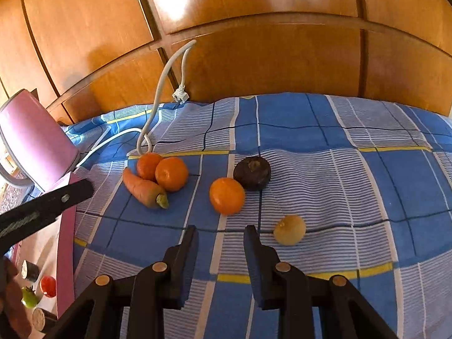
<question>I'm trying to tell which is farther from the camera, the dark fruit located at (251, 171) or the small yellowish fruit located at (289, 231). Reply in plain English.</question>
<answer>The dark fruit is the more distant one.</answer>
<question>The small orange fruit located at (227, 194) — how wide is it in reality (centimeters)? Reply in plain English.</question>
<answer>Around 3.5 cm across.</answer>
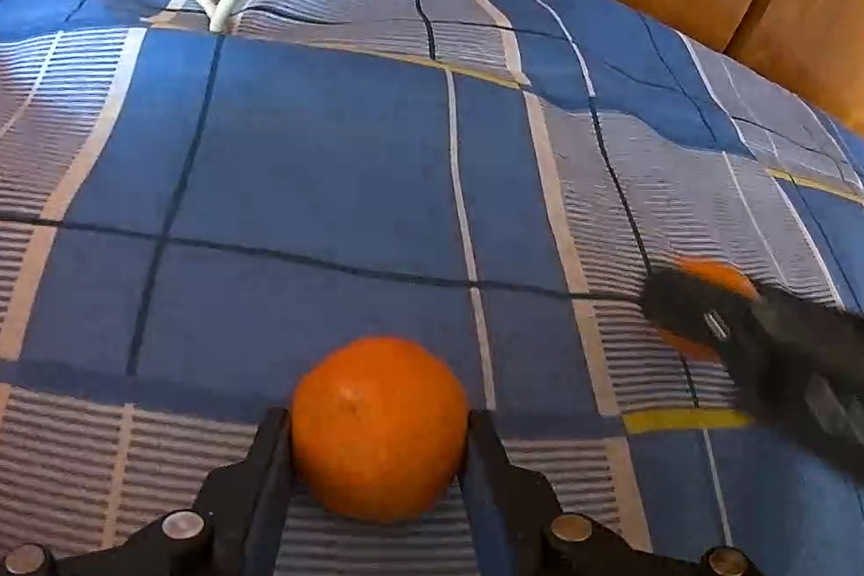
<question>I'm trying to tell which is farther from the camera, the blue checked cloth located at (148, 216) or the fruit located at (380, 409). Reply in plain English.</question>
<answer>The blue checked cloth is the more distant one.</answer>
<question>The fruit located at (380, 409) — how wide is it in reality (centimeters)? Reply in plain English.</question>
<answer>Around 3.5 cm across.</answer>
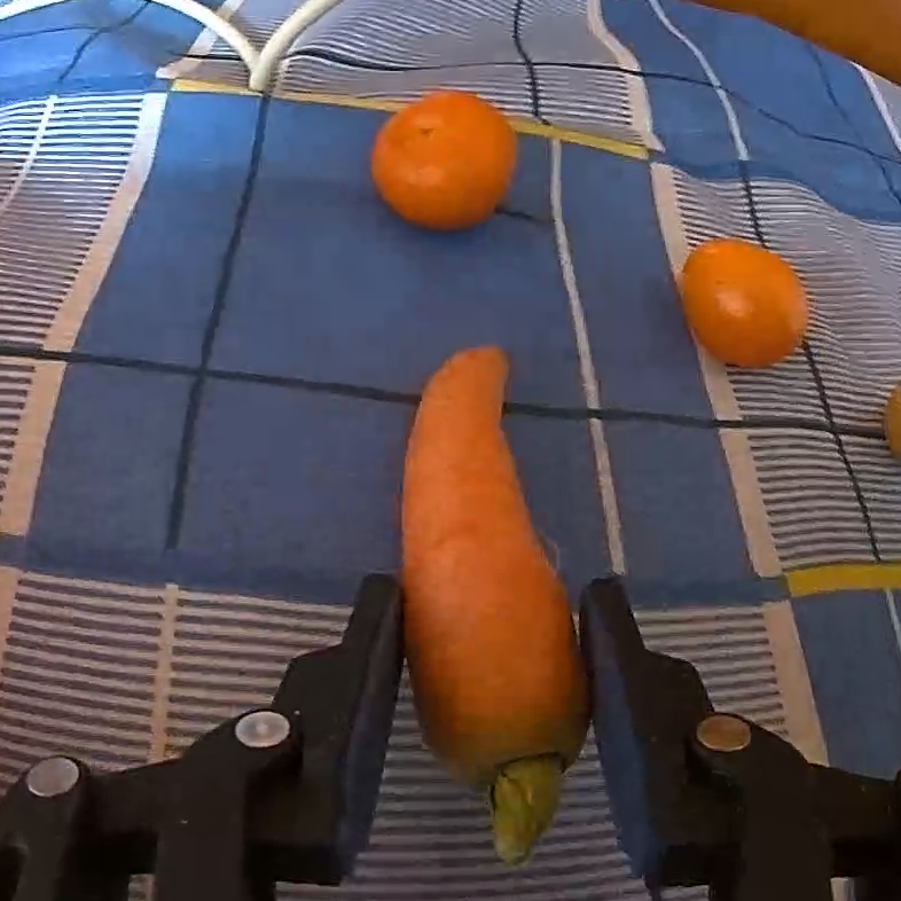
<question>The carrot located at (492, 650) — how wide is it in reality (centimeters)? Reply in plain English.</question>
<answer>Around 2.5 cm across.</answer>
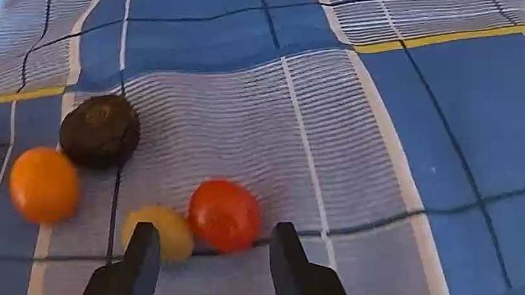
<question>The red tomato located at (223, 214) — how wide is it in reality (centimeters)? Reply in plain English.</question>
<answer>Around 2.9 cm across.</answer>
